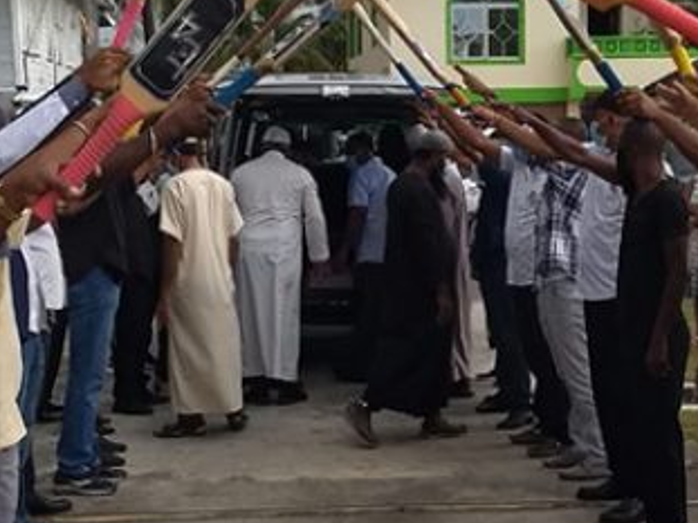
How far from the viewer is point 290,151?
34.5 feet

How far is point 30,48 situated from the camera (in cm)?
2779

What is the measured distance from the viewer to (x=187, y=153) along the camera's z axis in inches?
333

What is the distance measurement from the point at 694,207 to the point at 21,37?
21.5 m

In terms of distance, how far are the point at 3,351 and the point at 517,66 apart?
77.7ft

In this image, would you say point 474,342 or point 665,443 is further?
point 474,342

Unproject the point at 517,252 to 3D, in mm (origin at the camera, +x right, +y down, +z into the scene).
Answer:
(920, -49, 7847)

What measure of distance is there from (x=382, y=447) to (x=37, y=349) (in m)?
2.76

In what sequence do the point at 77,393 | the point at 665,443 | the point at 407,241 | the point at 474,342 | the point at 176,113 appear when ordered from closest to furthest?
the point at 176,113
the point at 665,443
the point at 77,393
the point at 407,241
the point at 474,342

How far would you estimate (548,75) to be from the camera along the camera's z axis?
27.0 meters

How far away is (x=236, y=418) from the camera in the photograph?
8.64 m

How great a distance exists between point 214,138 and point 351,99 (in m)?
1.14

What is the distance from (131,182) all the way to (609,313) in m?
2.60

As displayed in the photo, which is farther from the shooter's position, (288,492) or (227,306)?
(227,306)

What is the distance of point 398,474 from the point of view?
7385 mm

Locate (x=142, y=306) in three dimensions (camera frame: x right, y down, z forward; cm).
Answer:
(-124, 27, 868)

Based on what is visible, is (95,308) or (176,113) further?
(95,308)

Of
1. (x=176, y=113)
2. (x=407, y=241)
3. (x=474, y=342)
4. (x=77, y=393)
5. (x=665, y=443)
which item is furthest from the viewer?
(x=474, y=342)

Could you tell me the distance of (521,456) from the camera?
7.74m

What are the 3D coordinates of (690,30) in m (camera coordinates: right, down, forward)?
(0.70, -0.48, 2.94)

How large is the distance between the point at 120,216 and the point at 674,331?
2.99 metres

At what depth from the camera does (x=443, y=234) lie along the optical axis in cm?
816

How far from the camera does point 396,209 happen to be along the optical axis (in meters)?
8.21
